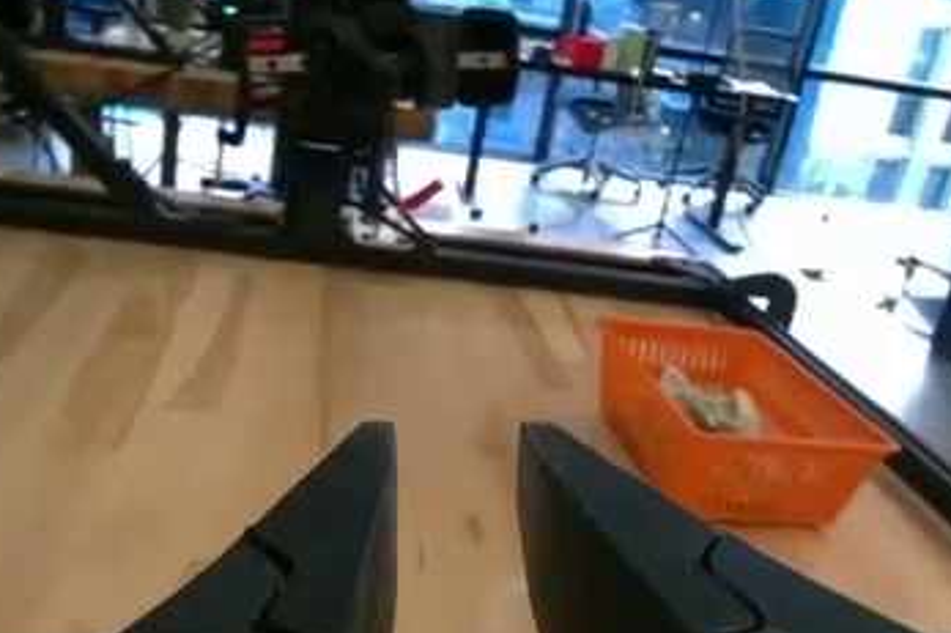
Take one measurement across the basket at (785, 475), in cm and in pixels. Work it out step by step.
Actual size: about 16.6 cm
Edges: (600, 323), (837, 513)
Size in the image = sqrt((837 - 600)^2 + (513 - 323)^2) = 304 px
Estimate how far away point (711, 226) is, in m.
4.242
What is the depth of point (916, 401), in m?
2.975
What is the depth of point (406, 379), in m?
0.564
